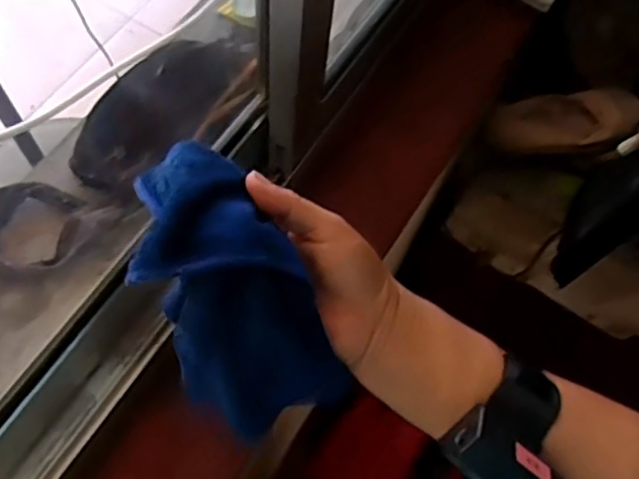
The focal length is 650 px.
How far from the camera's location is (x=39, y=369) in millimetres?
455

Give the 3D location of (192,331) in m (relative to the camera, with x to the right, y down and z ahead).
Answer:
(-0.072, 0.052, 0.362)

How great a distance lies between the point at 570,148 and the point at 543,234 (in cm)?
11.2

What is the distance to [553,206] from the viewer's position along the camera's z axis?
2.754ft

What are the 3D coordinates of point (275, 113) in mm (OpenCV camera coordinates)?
(-36, -102, 523)

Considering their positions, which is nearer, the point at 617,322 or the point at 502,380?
the point at 502,380

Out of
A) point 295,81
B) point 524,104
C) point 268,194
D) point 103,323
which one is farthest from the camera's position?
point 524,104

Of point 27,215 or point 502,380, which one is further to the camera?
point 27,215

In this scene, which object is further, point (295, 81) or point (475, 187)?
point (475, 187)

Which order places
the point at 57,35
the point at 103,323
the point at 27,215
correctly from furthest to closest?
the point at 57,35 → the point at 27,215 → the point at 103,323

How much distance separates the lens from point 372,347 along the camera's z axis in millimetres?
373

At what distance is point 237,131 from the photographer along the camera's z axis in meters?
0.550

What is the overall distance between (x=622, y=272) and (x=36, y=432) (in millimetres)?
676

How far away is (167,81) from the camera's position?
630mm

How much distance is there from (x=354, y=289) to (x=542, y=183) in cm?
55.3

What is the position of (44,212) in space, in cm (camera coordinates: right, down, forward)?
(-25.5, -2.5, 58.8)

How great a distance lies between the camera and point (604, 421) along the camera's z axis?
37.2 centimetres

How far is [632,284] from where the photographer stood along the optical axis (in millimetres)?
809

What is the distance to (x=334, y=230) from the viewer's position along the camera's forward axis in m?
0.363

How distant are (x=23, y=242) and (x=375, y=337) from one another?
1.222ft

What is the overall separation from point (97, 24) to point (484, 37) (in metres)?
1.349

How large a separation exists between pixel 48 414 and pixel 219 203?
29.2 cm

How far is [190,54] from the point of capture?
0.641 m
